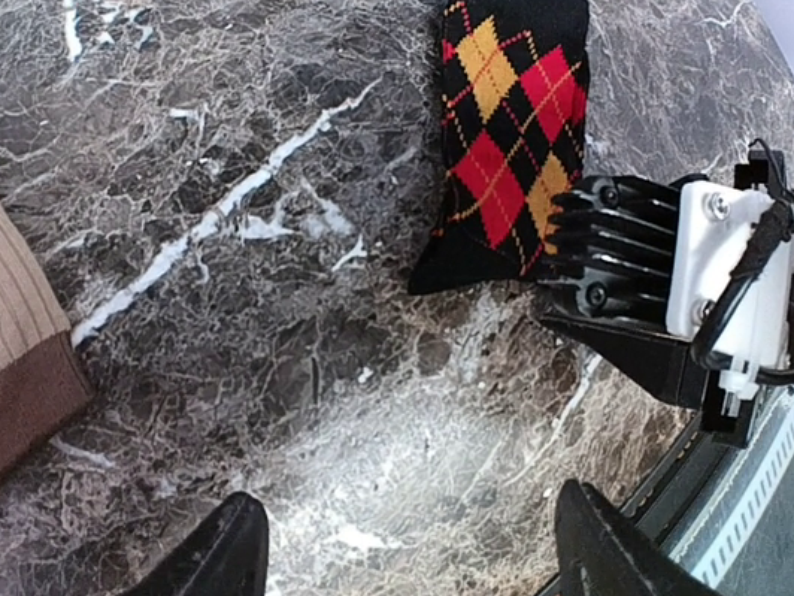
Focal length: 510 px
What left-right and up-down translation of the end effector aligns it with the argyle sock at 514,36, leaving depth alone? 54 millimetres right, then 85 millimetres up.
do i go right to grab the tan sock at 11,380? Nope.
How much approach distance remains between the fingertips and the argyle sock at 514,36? About 203 millimetres.
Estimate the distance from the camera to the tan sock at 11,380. About 131 millimetres.
